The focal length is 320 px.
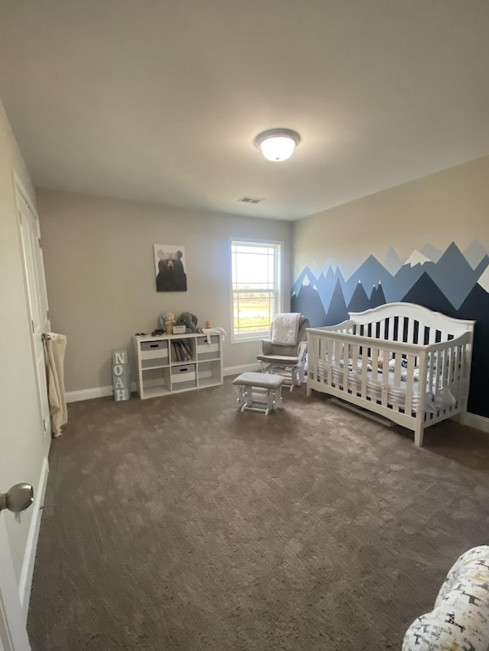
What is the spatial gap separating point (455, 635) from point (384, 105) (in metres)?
2.38

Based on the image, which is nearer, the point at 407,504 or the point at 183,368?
the point at 407,504

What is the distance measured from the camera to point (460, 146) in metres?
2.48

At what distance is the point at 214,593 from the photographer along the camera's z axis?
4.41 feet

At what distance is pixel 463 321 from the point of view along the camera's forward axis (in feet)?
9.44

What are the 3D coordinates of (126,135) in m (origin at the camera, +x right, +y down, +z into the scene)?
(-0.81, -1.31, 2.25)

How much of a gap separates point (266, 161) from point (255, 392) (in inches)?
97.5

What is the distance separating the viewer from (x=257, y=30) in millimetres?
1375

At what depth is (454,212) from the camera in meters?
2.96

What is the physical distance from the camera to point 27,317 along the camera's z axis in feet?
6.84

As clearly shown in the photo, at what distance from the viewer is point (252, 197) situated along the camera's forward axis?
12.2 feet

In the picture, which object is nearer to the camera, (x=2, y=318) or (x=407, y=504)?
(x=2, y=318)

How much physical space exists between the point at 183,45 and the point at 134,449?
2600mm

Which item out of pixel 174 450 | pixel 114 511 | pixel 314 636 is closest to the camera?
pixel 314 636

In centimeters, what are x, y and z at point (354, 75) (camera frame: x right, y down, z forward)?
(56, -127, 165)

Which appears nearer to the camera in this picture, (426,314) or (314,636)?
(314,636)

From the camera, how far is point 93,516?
1.82m

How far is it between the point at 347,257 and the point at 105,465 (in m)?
3.49

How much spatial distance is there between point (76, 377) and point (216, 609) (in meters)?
3.12

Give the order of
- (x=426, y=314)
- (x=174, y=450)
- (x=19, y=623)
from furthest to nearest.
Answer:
1. (x=426, y=314)
2. (x=174, y=450)
3. (x=19, y=623)

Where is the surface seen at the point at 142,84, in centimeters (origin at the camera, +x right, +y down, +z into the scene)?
(-53, -126, 171)

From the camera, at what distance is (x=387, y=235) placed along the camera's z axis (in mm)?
3559

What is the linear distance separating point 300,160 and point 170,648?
121 inches
